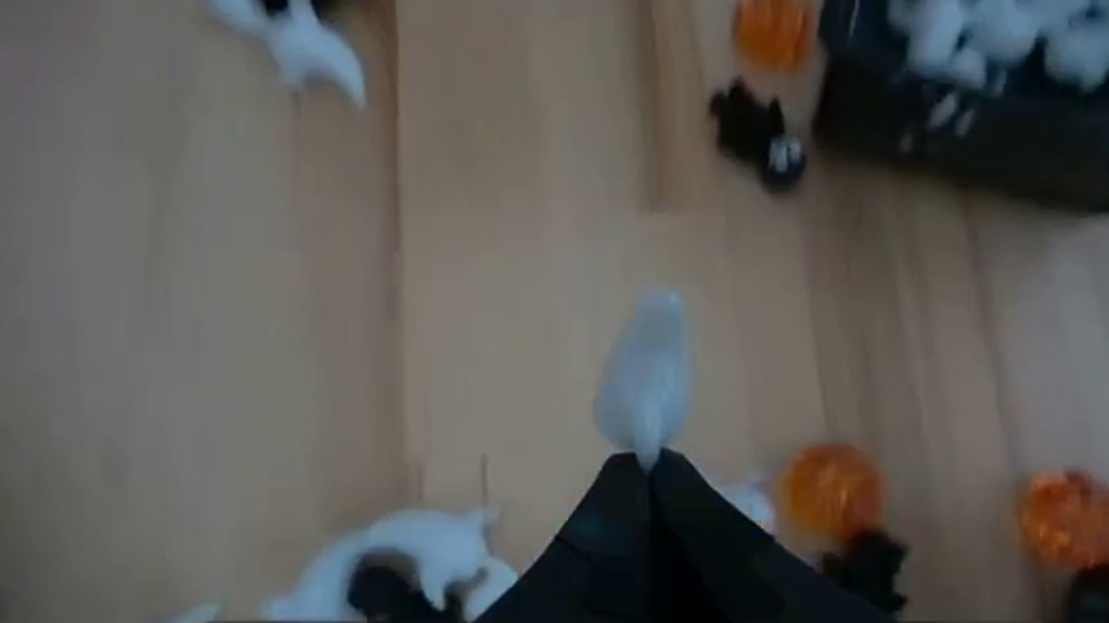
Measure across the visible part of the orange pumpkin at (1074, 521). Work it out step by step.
Actual size ≈ 2.5 cm
Opposite edges: (1074, 470), (1074, 567)
Apparent size = 567 − 470 = 97 px
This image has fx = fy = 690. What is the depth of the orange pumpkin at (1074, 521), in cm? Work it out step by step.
Distance from the camera = focal length × actual size / apparent size = 690 × 2.5 / 97 = 17.8 cm
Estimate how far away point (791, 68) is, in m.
0.210
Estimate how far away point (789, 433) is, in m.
0.184
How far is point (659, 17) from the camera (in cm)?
21.4
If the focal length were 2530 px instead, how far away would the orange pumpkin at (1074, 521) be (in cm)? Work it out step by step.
Distance from the camera = focal length × actual size / apparent size = 2530 × 2.5 / 97 = 65.2 cm
